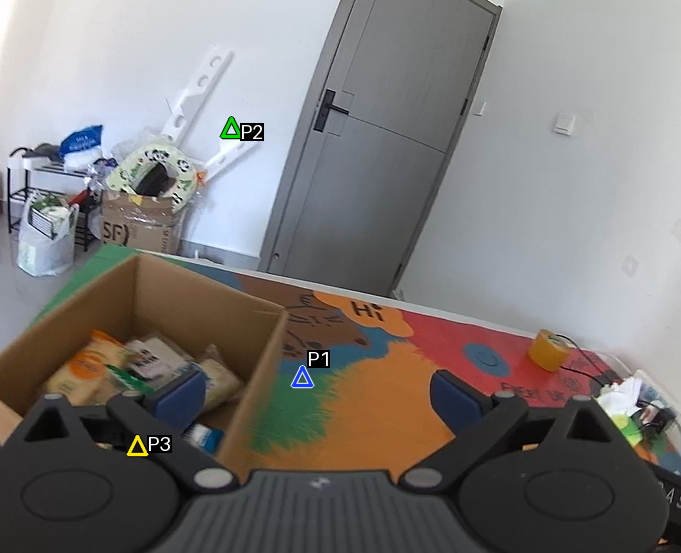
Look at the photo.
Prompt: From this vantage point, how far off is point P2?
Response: 63.7 inches

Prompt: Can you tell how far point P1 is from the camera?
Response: 14.9 inches

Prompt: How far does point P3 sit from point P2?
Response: 71.0 inches

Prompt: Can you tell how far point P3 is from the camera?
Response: 2.7 inches

